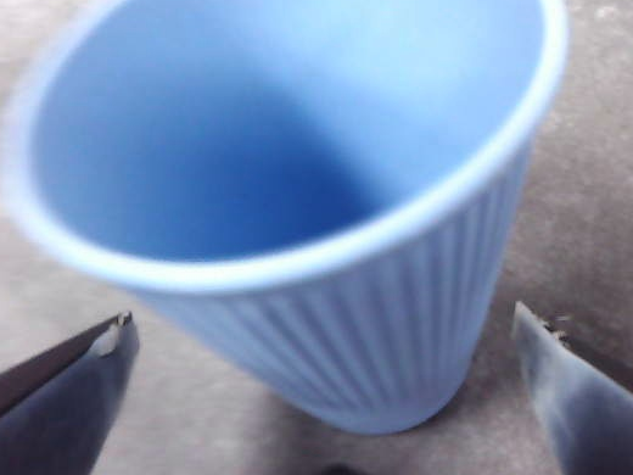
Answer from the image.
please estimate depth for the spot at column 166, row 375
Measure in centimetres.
17.9 centimetres.
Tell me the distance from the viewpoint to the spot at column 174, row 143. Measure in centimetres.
11.6 centimetres.
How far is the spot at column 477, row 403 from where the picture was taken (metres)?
0.150 metres.
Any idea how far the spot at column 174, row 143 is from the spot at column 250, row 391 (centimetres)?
8.6 centimetres.
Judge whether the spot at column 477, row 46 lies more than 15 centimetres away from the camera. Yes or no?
No.
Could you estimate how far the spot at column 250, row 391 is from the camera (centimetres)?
16.9 centimetres.
